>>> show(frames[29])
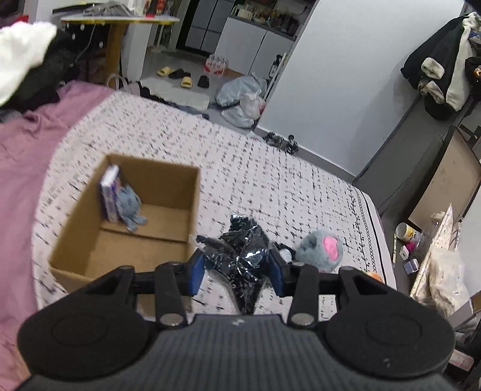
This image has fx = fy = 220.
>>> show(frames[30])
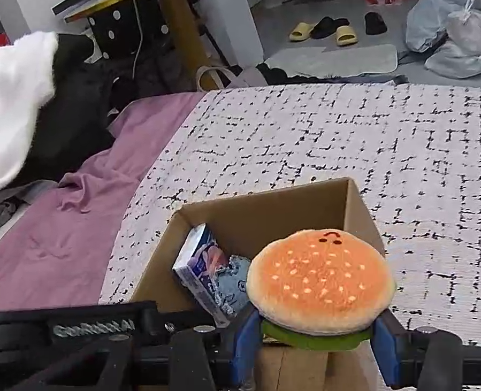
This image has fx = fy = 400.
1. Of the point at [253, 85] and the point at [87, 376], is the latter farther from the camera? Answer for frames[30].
No.
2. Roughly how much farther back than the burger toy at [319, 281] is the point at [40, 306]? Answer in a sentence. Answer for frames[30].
The extra depth of the point at [40, 306] over the burger toy at [319, 281] is 33.8 cm.
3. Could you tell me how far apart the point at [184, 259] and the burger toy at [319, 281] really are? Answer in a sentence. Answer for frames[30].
Measured point to point, the point at [184, 259] and the burger toy at [319, 281] are 19.0 cm apart.
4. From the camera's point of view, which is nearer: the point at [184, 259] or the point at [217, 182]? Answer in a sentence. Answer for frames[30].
Looking at the point at [184, 259] and the point at [217, 182], the camera sits closer to the point at [184, 259].
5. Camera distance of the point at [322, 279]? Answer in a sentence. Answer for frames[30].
In camera coordinates, the point at [322, 279] has a depth of 11.5 cm.
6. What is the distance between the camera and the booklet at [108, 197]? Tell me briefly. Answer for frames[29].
The camera depth at the booklet at [108, 197] is 27.5 cm.
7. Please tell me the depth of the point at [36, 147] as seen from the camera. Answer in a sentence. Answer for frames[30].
In camera coordinates, the point at [36, 147] has a depth of 67.1 cm.
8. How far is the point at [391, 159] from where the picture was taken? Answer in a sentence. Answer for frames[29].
The distance from the camera to the point at [391, 159] is 123.8 cm.
